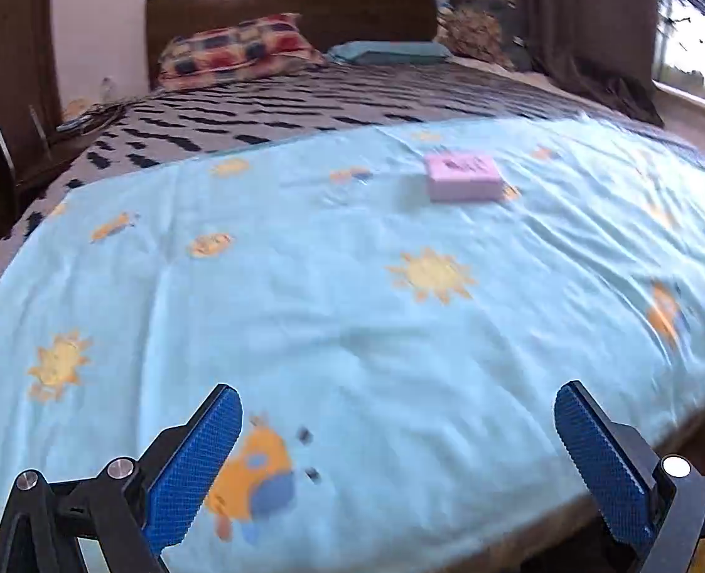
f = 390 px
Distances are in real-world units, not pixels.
Q: How far from the point at (74, 263) is the point at (493, 525)? Tell me briefly.
A: Close to 41 cm.
Q: What's the range from the camera to the point at (417, 41)? Tell me briefly.
A: Looks like 170 cm.
Q: Given the point at (493, 525) and the point at (74, 263), return the one closer to the camera. Answer in a sentence.
A: That would be the point at (493, 525).
Q: More than 20 cm between the camera and the point at (238, 253)? Answer yes or no.
A: yes
